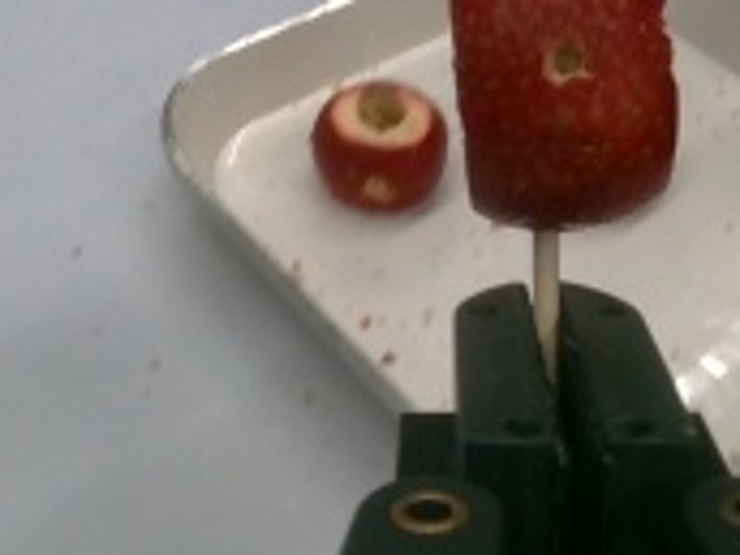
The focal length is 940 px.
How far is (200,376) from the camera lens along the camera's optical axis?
0.18m

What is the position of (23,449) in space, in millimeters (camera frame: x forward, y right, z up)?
(172, -62, -31)

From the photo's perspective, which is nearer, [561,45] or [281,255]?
[561,45]

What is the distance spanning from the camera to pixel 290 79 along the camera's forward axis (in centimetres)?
22.7

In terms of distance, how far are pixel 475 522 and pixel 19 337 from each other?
0.14 meters

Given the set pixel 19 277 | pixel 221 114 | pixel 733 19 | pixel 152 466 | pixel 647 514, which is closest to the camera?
pixel 647 514

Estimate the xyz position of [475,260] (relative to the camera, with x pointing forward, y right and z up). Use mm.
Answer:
(198, 23, 4)

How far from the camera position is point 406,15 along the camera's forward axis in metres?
0.24

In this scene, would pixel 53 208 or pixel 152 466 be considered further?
pixel 53 208

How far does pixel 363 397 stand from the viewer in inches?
7.07

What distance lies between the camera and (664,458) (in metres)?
0.07

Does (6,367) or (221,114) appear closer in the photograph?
(6,367)

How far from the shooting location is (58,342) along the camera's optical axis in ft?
0.61

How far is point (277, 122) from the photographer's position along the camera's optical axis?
0.23 meters

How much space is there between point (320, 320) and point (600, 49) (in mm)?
98

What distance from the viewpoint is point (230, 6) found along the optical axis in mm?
258

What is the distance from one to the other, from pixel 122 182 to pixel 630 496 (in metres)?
0.17

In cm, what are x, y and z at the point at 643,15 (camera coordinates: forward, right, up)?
(8.2, 2.4, 2.3)

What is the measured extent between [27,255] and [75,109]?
0.151 ft

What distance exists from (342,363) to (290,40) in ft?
0.27

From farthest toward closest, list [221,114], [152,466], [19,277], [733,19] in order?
[733,19], [221,114], [19,277], [152,466]

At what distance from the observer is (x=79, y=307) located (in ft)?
0.63

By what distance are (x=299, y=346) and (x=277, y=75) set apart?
0.236 ft
